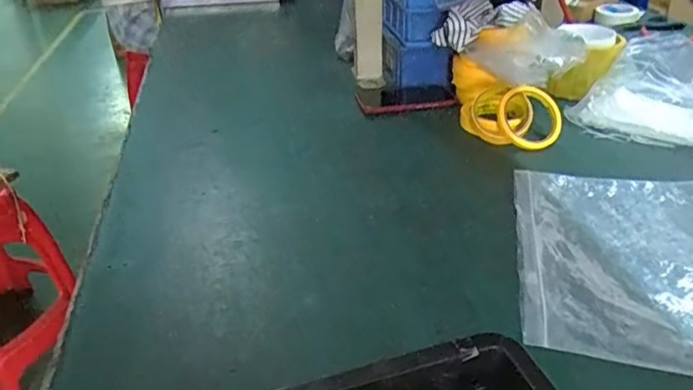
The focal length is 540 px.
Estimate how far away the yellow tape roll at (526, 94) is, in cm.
78.2
